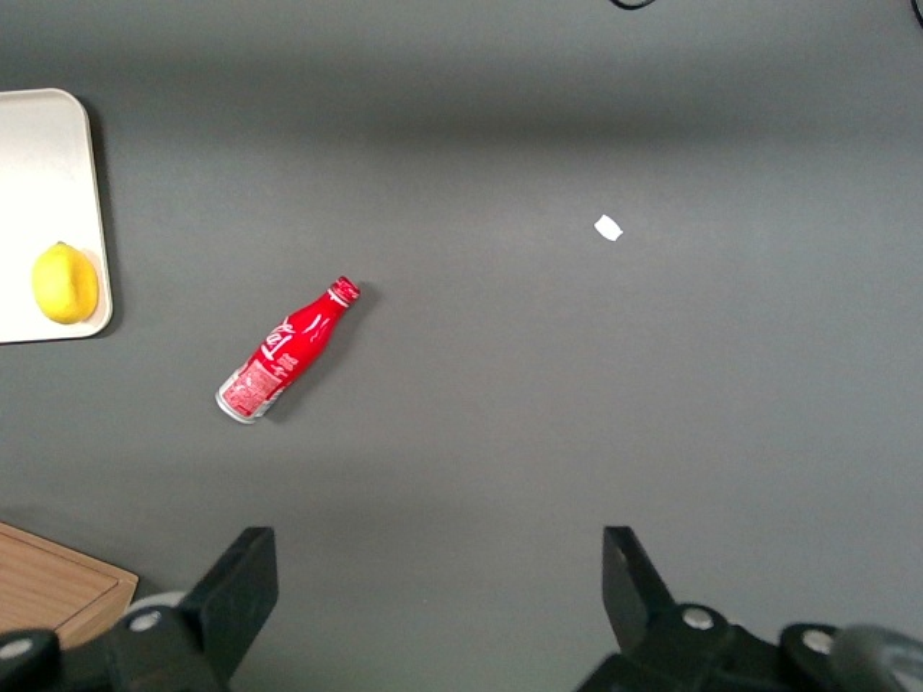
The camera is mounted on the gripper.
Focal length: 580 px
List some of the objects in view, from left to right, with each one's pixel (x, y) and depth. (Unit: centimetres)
1. red bottle: [303, 335]; 54.7 cm
2. white paper piece: [607, 228]; 57.9 cm

